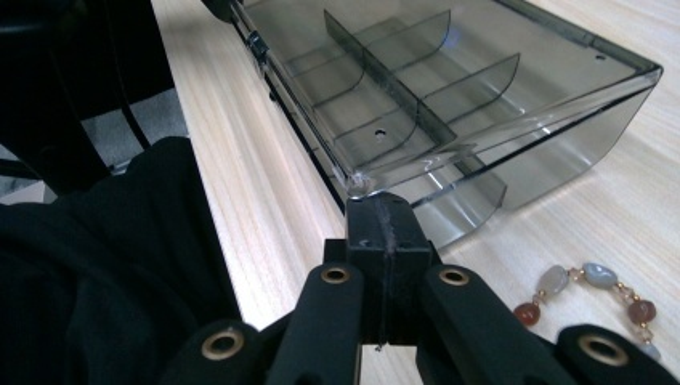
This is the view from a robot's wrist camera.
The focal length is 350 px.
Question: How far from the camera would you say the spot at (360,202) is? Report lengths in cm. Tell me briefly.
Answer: About 9.2 cm from the camera.

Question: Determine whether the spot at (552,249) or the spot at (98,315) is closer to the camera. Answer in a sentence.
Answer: It's the spot at (552,249).

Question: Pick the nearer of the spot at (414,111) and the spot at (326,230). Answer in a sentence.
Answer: The spot at (326,230) is closer to the camera.

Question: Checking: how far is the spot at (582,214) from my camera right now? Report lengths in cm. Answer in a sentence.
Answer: I'd say 14.7 cm.

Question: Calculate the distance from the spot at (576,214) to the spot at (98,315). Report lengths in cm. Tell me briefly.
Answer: About 26.3 cm apart.

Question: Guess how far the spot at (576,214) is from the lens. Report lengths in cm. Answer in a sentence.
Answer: Its depth is about 14.8 cm.

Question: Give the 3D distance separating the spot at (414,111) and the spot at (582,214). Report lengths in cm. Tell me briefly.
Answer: ~9.7 cm

